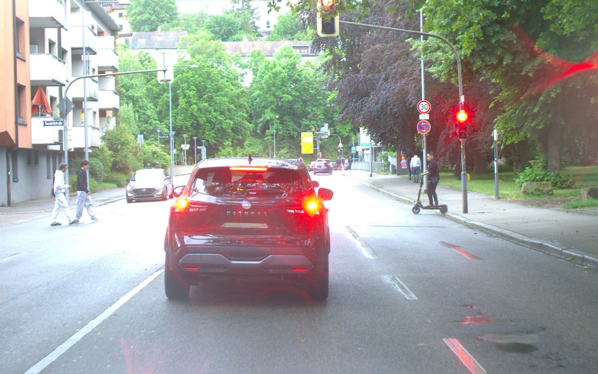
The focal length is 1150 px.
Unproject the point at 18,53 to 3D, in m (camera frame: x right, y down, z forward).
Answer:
(-11.09, -5.23, 45.51)

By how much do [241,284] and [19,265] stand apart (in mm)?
7182

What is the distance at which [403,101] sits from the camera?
6252 cm

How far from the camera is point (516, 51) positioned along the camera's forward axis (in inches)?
1744

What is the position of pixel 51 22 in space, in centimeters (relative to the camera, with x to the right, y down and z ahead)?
(-1141, -753, 5304)

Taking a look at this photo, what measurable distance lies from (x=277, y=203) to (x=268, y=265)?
66 centimetres

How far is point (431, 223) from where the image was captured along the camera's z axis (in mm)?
30553

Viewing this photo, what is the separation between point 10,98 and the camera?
148 ft

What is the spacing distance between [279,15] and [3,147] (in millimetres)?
26250

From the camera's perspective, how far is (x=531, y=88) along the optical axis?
46.0m

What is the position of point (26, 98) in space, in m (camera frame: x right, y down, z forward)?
(-11.10, -3.56, 46.87)

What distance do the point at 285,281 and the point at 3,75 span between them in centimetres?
3518

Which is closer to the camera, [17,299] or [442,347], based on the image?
[442,347]

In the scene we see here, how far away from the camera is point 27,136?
154 ft

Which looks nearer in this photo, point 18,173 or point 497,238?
point 497,238

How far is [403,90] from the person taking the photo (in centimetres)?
6151

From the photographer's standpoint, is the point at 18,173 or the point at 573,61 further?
the point at 18,173

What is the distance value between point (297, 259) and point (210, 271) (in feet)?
2.98

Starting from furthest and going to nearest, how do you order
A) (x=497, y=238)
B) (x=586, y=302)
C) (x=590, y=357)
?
1. (x=497, y=238)
2. (x=586, y=302)
3. (x=590, y=357)

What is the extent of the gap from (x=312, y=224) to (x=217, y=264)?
3.53 ft

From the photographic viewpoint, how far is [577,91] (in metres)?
44.3

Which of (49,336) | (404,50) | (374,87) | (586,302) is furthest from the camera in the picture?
(374,87)

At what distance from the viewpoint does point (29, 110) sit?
49517mm
